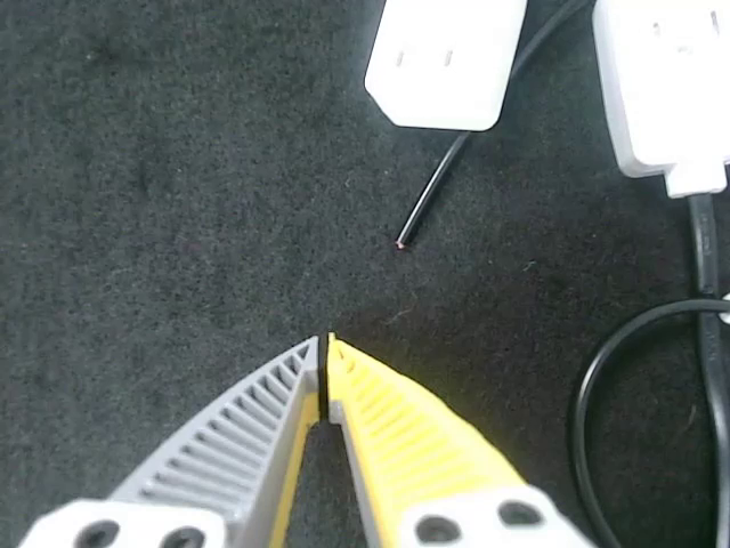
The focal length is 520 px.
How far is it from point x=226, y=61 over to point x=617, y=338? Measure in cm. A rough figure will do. 13 cm.
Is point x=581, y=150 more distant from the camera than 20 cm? Nope.
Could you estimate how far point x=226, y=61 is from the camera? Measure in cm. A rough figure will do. 14 cm.
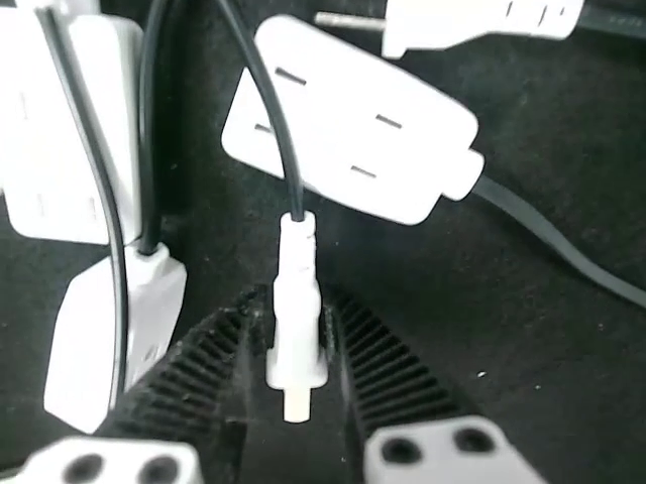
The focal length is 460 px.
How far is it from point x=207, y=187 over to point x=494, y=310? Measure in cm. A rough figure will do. 9 cm.
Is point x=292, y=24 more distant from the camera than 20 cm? Nope.
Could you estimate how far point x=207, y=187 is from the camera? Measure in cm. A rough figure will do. 12 cm.
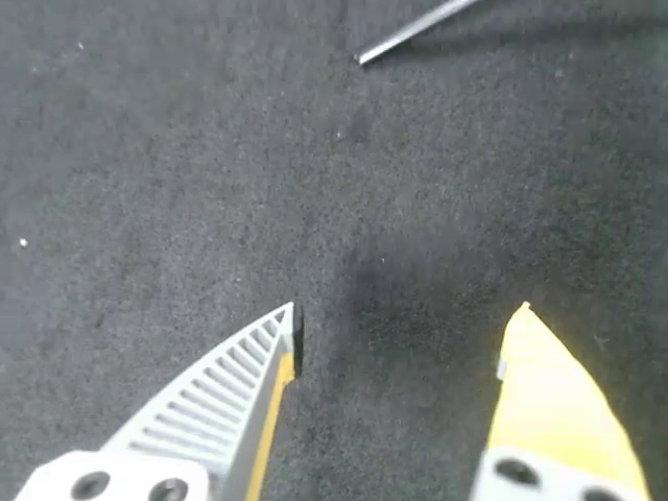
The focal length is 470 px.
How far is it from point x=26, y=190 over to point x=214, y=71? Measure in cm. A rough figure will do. 7 cm.
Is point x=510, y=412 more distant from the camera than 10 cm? Nope.
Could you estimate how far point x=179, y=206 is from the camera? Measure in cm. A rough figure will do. 15 cm.
